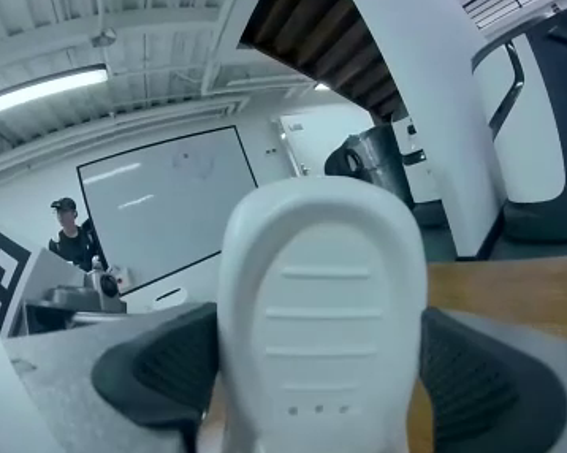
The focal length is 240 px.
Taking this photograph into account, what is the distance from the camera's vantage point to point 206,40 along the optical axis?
6.804ft

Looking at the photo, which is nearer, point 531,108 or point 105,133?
point 531,108

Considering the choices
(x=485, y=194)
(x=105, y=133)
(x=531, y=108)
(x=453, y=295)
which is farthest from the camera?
(x=105, y=133)

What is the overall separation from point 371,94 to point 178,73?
8.136 ft

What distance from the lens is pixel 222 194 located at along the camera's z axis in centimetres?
175.4

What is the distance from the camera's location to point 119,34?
1.478m

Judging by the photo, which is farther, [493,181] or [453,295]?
[493,181]

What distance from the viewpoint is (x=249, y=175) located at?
1851 mm

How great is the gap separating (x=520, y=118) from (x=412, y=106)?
20.72 inches

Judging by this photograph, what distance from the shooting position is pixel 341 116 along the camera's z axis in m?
4.336

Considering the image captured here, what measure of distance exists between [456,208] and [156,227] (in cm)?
178.9

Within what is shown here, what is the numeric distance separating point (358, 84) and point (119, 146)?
10.687ft

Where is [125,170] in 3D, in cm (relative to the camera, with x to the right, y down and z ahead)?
(-108.7, -35.0, 148.1)

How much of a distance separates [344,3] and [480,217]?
209.4 centimetres

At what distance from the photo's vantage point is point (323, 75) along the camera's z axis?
2.442 m

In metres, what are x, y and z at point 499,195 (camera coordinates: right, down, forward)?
(1.455, -0.164, 1.214)

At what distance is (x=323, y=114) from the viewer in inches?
164.63

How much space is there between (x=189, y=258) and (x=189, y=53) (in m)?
2.228

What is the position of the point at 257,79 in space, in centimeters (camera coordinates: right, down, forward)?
(-39.5, -191.5, 279.3)

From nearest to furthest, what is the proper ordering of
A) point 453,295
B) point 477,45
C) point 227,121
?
point 453,295 → point 477,45 → point 227,121

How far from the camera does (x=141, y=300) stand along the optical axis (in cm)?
276.4

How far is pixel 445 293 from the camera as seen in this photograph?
0.378 metres

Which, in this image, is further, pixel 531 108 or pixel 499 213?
pixel 499 213
